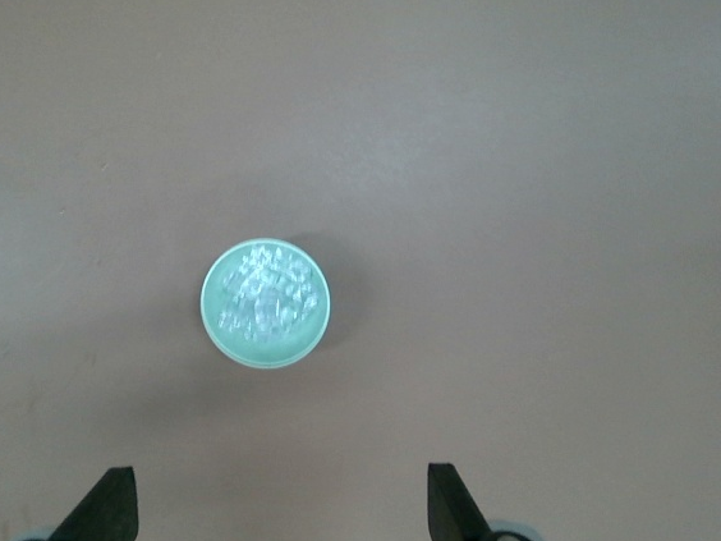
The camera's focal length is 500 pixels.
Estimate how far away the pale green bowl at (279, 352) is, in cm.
53.5
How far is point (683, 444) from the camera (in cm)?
58.2
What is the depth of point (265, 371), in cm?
57.6
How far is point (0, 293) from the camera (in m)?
0.566
